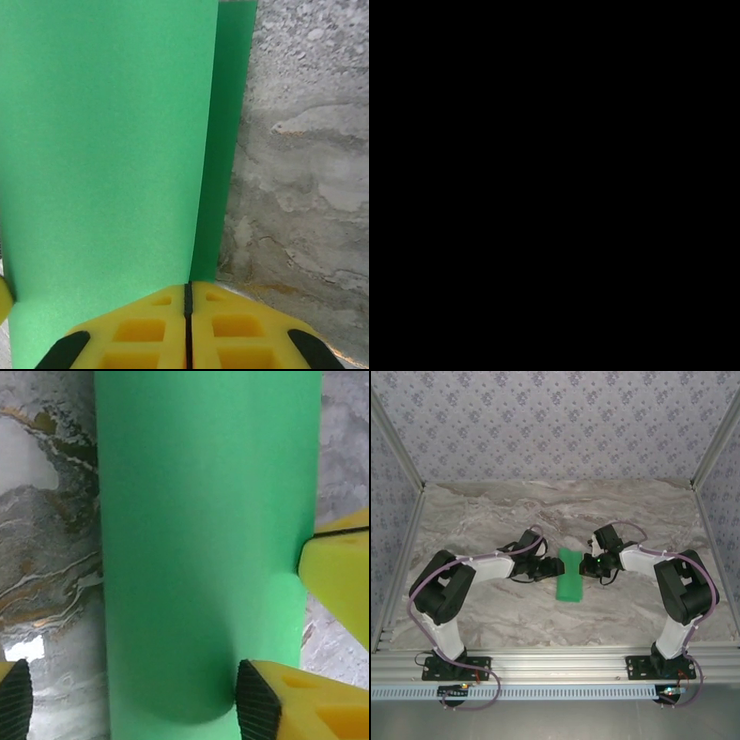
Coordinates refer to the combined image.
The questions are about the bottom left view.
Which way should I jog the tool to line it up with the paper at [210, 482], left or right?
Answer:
Right
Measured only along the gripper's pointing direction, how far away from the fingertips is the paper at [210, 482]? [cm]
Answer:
Approximately 1.5 cm
